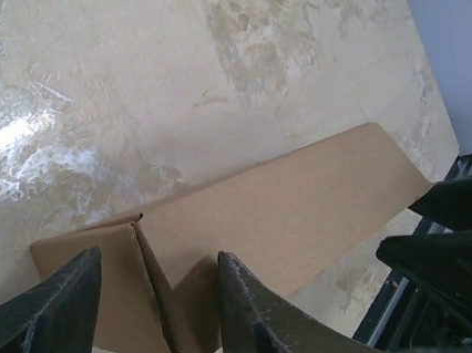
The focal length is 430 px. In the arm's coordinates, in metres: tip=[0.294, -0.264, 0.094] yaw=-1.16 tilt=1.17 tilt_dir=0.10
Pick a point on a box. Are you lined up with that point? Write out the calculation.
Box: pixel (293, 213)
Where the gripper would land, going straight down: (157, 260)
Gap right in the picture: about 0.062 m
Gap up in the picture: about 0.022 m
Picture right, in the arm's axes = (cos(yaw), sin(yaw)) = (cos(-1.16), sin(-1.16)) = (0.399, -0.917)
Picture up, in the arm's axes = (-sin(yaw), cos(yaw)) = (0.917, 0.399)
Move = gap right * picture right + gap up * picture up = 0.062 * (0.399, -0.917) + 0.022 * (0.917, 0.399) = (0.045, -0.048) m
New position = tip + move = (0.294, -0.264) + (0.045, -0.048) = (0.339, -0.312) m
Distance to move = sqrt(0.045^2 + (-0.048)^2) = 0.066 m
Lined up (within 0.02 m)? 0.066 >= 0.02, so no
